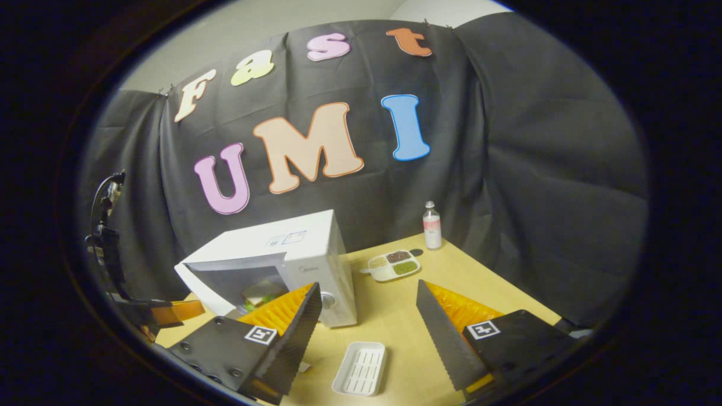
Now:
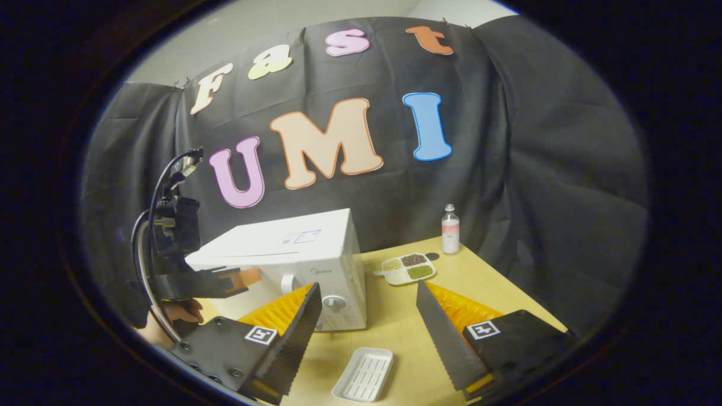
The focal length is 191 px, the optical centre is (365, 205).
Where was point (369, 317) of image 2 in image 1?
[359, 313]
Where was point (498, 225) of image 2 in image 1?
[480, 220]
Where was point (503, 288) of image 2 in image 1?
[488, 279]
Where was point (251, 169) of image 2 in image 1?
[235, 175]
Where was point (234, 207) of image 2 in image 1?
[220, 213]
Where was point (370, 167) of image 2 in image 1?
[351, 169]
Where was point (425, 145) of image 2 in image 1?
[404, 145]
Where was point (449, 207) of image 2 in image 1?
[429, 204]
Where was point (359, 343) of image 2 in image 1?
[352, 338]
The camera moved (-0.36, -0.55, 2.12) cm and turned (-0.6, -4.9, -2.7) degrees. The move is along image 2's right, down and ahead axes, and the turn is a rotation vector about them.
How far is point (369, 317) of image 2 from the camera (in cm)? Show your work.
Same point in image 1: (359, 313)
Lens distortion: too large to triangulate
Depth by eye ≈ 39.3 cm
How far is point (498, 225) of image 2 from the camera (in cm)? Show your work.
Same point in image 1: (480, 220)
Lens distortion: too large to triangulate
Depth by eye ≈ 73.9 cm
